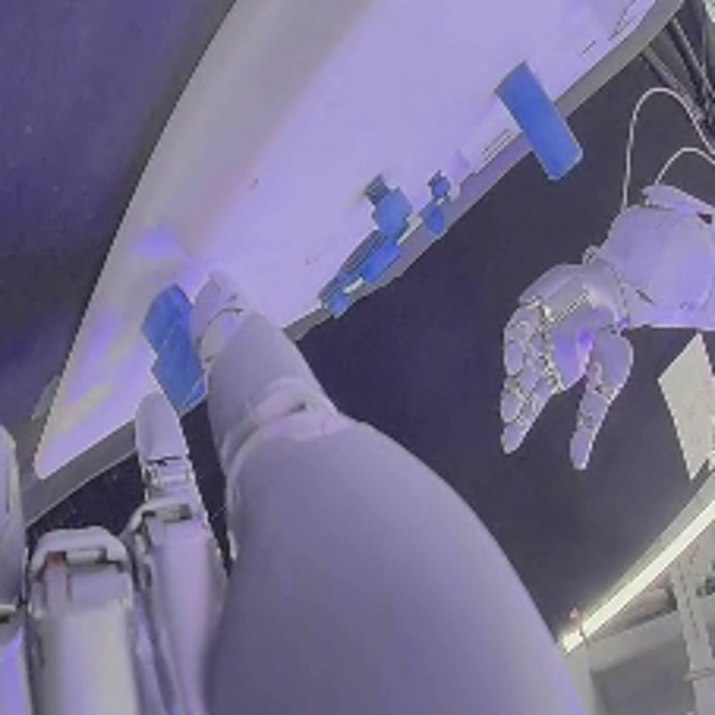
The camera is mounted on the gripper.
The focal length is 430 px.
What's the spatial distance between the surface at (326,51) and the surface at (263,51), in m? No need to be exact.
~0.01 meters
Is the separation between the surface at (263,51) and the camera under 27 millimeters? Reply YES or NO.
NO
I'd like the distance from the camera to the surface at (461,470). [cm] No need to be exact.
~114 centimeters
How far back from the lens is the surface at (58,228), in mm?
~70 millimeters
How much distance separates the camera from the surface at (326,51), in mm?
~70 millimeters
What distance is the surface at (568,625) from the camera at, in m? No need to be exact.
~1.17 meters
